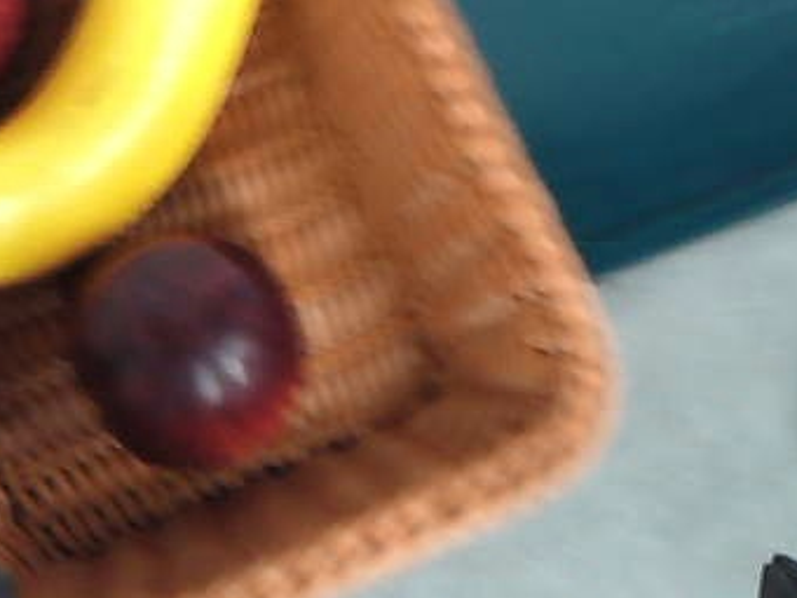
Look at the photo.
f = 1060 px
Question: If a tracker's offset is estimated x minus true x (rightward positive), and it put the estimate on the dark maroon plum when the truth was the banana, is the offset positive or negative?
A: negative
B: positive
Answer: B

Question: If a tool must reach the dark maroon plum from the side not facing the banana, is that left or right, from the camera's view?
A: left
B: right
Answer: B

